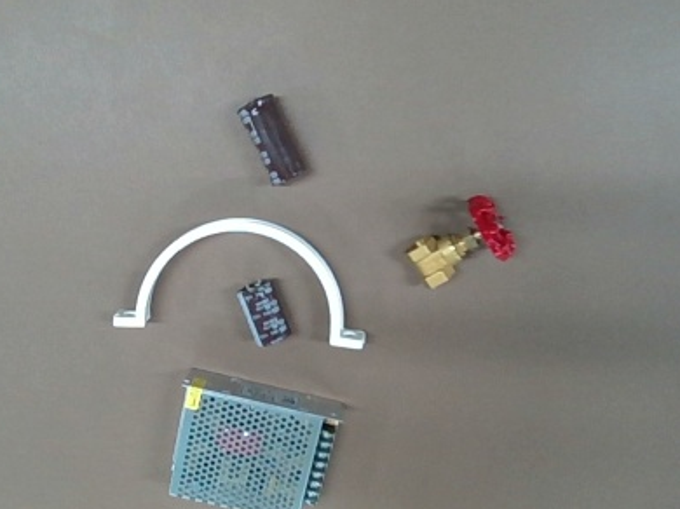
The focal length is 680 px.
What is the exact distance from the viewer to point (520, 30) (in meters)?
0.51

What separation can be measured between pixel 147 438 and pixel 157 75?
29.8 centimetres

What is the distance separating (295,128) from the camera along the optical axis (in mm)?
517

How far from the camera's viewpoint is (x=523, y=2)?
505mm

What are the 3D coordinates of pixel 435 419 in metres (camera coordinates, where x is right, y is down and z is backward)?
(0.079, 0.138, -0.563)

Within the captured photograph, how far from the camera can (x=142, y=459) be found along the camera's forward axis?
565 millimetres

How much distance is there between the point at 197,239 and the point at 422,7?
0.24m

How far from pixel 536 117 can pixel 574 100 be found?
0.03m

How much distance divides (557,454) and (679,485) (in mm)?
109

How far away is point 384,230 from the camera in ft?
1.75

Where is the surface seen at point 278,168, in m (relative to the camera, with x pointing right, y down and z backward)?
(-0.046, -0.063, -0.500)

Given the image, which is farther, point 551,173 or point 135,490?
point 135,490

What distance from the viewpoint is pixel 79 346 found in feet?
1.79

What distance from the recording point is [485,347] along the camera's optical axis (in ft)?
1.81

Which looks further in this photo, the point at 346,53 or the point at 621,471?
the point at 621,471

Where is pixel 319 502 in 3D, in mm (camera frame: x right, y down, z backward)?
(-18, 217, -575)

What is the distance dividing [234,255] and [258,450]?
6.22 inches

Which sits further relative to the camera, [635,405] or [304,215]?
[635,405]

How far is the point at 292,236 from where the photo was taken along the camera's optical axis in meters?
0.51

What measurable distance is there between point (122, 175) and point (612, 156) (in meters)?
0.37

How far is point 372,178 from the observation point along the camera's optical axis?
1.725ft
